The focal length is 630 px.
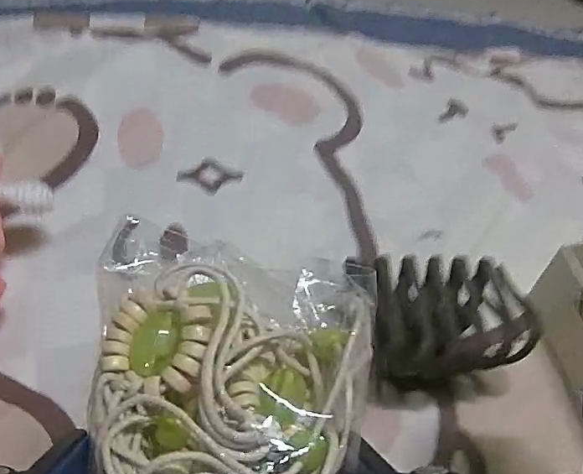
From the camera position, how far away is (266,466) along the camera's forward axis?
0.13 metres

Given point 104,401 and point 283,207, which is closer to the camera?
point 104,401

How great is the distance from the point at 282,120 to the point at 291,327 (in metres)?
0.28

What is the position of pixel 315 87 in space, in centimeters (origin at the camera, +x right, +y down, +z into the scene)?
(1.8, -10.7, 43.9)

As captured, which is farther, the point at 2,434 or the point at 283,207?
the point at 283,207

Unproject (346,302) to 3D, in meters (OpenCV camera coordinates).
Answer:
(0.014, 0.016, 0.158)

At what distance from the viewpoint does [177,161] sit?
0.36 m

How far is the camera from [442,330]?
10.87 inches

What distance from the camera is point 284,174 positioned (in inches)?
14.70

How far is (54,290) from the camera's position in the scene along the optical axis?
0.940 feet

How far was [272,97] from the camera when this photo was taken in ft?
1.37

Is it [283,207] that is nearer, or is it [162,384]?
[162,384]

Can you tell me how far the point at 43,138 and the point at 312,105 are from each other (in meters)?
0.18

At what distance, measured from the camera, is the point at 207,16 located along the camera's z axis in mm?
470

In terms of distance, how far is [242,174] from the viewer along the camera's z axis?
36.4cm

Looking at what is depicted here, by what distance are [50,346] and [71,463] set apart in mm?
166

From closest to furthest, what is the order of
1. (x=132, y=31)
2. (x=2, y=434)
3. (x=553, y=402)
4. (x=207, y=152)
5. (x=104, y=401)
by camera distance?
1. (x=104, y=401)
2. (x=2, y=434)
3. (x=553, y=402)
4. (x=207, y=152)
5. (x=132, y=31)

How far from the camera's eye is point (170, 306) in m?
0.14

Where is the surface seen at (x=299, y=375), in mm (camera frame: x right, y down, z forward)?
(2, 31, 139)

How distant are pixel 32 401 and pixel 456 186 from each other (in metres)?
0.30

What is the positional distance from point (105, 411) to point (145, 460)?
1.4 centimetres

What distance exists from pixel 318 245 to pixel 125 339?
8.36 inches

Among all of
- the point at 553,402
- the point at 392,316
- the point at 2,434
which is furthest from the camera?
the point at 553,402
